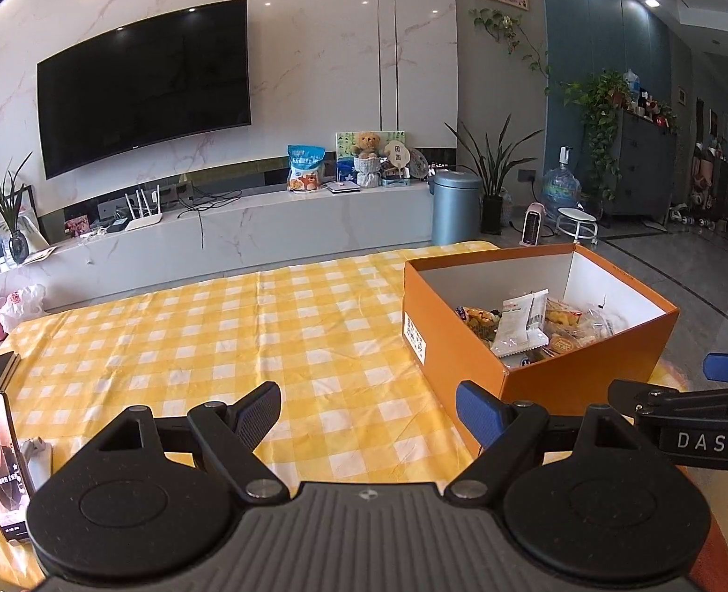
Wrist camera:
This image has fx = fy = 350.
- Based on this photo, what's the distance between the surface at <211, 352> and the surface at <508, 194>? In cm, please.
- 206.7 cm.
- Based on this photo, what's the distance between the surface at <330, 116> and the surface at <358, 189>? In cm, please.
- 43.2 cm.
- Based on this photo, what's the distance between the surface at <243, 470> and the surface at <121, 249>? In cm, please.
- 177.8 cm.
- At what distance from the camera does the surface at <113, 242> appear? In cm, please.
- 136.4 cm.
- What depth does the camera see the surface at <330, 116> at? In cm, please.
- 164.0 cm.
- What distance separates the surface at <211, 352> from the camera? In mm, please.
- 443 mm.
